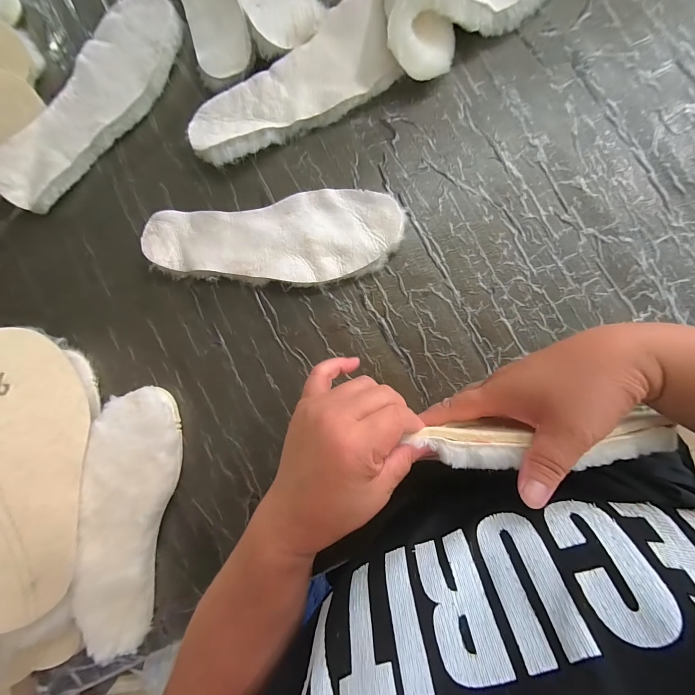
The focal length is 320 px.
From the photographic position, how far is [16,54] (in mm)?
363

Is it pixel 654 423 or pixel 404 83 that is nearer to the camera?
pixel 654 423

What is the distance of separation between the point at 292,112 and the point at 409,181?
0.462ft

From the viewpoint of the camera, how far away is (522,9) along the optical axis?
297mm

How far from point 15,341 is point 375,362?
365 mm

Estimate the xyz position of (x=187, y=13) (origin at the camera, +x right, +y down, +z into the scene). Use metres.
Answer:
(-0.176, -0.367, 0.352)

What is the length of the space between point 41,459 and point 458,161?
1.642 feet

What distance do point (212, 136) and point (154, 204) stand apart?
4.07 inches

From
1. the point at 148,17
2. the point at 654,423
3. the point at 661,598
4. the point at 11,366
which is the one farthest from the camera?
the point at 148,17

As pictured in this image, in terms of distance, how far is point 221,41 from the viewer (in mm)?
342

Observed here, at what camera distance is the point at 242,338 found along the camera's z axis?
35.1cm

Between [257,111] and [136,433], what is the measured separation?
1.186ft

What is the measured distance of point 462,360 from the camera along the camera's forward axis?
0.318 m

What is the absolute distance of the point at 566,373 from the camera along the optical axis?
0.193m

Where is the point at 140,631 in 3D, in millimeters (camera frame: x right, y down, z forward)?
(-216, 296, 334)

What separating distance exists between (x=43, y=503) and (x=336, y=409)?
315 millimetres

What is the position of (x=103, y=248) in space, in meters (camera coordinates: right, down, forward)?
(-0.291, -0.118, 0.381)

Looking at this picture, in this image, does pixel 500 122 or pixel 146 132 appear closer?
pixel 500 122

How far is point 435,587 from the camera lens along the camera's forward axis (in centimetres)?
18.6

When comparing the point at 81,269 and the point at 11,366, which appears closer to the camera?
the point at 11,366

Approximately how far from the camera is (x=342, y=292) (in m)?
0.338

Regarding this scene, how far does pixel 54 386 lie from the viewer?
1.092ft

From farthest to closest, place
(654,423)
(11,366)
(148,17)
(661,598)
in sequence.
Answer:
(148,17) → (11,366) → (654,423) → (661,598)
